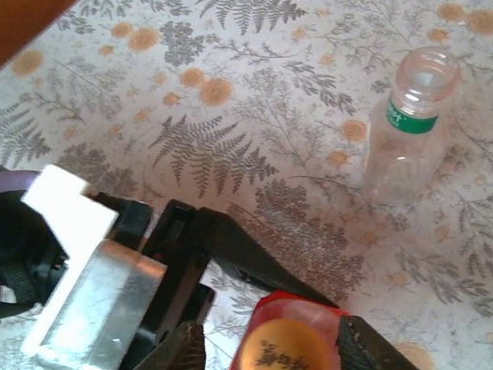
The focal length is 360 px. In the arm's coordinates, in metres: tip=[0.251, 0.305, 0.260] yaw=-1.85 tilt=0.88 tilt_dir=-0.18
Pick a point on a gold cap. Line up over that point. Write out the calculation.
Gold cap: pixel (285, 362)
Going straight down, the gripper lands at: (282, 342)
Gap right in the picture ~ 0.001 m
Gap up in the picture ~ -0.006 m
Picture right, in the arm's axes = (cos(yaw), sin(yaw)) = (cos(-1.85), sin(-1.85)) = (-0.276, -0.961)
Picture up, in the arm's axes = (-sin(yaw), cos(yaw)) = (0.961, -0.276)
Move = gap right * picture right + gap up * picture up = 0.001 * (-0.276, -0.961) + (-0.006) * (0.961, -0.276) = (-0.006, 0.001) m
Target = tip + move = (0.251, 0.305) + (-0.006, 0.001) = (0.245, 0.306) m
Length of the move = sqrt((-0.006)**2 + 0.001**2) = 0.006 m
Lined up to begin with (within 0.02 m)? 0.006 < 0.02, so yes
